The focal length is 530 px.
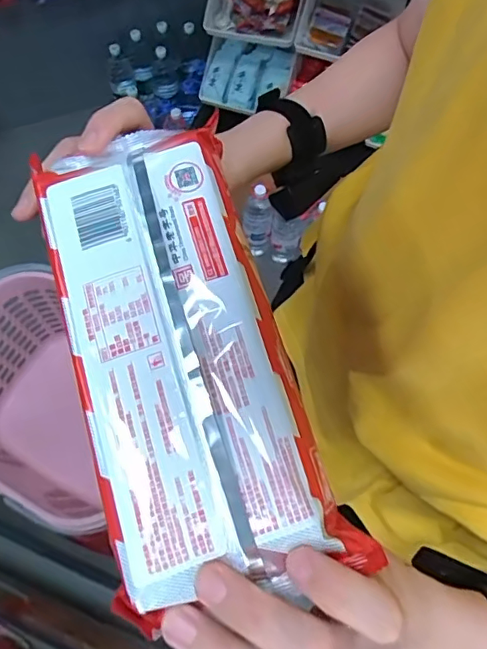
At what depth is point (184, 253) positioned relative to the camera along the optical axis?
263mm

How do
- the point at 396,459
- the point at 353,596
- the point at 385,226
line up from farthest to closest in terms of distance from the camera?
the point at 396,459, the point at 385,226, the point at 353,596

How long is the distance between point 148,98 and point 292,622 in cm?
181.0

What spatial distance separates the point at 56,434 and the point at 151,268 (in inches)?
33.79

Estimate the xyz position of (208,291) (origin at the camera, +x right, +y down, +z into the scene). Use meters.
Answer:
(-0.017, -0.018, 0.260)

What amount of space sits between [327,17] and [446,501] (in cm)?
118.7

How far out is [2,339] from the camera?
958 millimetres

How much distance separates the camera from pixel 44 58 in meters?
1.550

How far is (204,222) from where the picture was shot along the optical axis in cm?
26.7

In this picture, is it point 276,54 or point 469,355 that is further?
point 276,54

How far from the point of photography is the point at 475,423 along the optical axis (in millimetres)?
331

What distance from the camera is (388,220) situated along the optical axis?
34.5 centimetres

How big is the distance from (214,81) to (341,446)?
1123 mm

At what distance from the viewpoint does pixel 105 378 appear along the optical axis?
0.850 feet

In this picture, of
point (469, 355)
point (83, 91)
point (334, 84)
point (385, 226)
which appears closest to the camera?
point (469, 355)

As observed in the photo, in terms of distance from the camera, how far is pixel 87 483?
1023 millimetres

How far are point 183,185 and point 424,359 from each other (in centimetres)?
18.1

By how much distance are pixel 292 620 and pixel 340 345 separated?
217mm

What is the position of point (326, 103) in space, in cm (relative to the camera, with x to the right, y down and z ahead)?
(7.3, -19.4, 43.5)

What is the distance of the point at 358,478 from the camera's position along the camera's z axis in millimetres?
472

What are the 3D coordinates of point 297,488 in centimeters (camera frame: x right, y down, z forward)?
(2.4, 7.1, 24.7)

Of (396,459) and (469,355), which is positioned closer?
(469,355)

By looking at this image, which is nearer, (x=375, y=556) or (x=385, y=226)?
(x=375, y=556)
